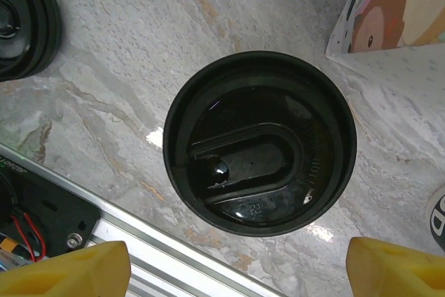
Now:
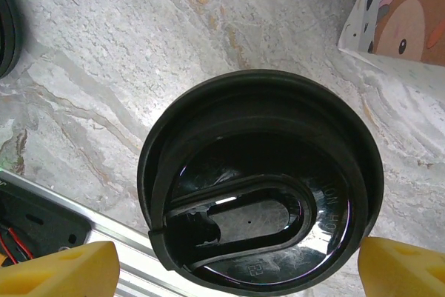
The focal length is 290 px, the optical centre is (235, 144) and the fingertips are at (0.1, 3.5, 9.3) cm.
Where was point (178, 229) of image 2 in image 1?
[196, 169]
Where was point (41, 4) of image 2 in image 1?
[78, 13]
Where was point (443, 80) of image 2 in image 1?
[399, 63]
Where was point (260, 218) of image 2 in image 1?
[260, 160]
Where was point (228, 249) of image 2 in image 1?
[234, 188]
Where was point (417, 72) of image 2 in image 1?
[382, 61]
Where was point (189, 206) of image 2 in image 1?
[206, 148]
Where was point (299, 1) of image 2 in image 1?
[293, 17]
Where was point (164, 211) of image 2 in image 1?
[186, 150]
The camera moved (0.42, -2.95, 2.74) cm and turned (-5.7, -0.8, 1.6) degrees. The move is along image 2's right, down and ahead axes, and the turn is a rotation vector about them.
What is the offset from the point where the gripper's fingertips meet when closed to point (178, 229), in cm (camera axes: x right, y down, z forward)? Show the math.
In image 1: (196, 169)
Lens distortion: small
Without the rotation = (196, 169) rotated by (5.7, 0.8, -1.6) degrees = (201, 141)
Shift in y = 141 - 229 = -88 px
Pixels from centre = 141 - 144 = -3 px
Depth = (focal length × move down - pixels from centre × move ahead) / shift = (290 × (-2.95) - (-3) × 2.74) / (-88) = (-855.5 - (-8.22)) / (-88) = -847.28 / (-88) = 9.6 cm
Right of the camera = (x - centre x) × depth / focal length = (178 - 235) × 9.6 / 290 = -1.9 cm
Down from the camera = (y - centre y) × depth / focal length = (229 - 144) × 9.6 / 290 = 2.8 cm
From the fingertips = (right, down, depth) - fingertips = (-1.9, 2.8, 9.6) - (0.1, 3.5, 9.3) = (-2.0, -0.7, 0.3) cm
Would the fingertips close on that exact spot? maybe
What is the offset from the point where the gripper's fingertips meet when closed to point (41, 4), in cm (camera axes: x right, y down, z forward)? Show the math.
In image 1: (78, 13)
Lens distortion: small
Without the rotation = (78, 13) rotated by (5.7, 0.8, -1.6) degrees = (71, -18)
Shift in x = 71 - 41 = 30 px
Pixels from centre = 71 - 235 = -164 px
Depth = (focal length × move right - pixels from centre × move ahead) / shift = (290 × 0.42 - (-164) × 2.74) / 30 = (121.8 - (-449.36)) / 30 = 571.16 / 30 = 19.0 cm
Right of the camera ≈ -12.9 cm
Down from the camera ≈ -9.3 cm
From the fingertips = (right, down, depth) - fingertips = (-12.9, -9.3, 19.0) - (0.1, 3.5, 9.3) = (-13.0, -12.8, 9.7) cm
Would the fingertips close on that exact spot? no
